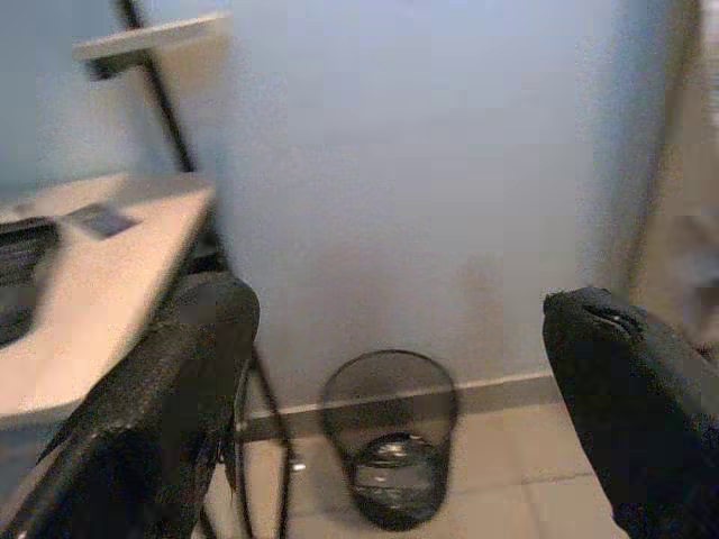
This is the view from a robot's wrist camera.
**what is distance of the point at <643, 239> to the camera
In cm, please. Leave out the unit.**
83.8

**Estimate how far from the lens the point at <658, 465> is. In cm, please. Leave out the unit.**
6.5

**camera to the point at <636, 483> distance pls
In cm, please. Leave out the unit.**
6.9

**How far is the point at <615, 280> from me, looking through this camera? In cm, please. Leave out the unit.**
88.5

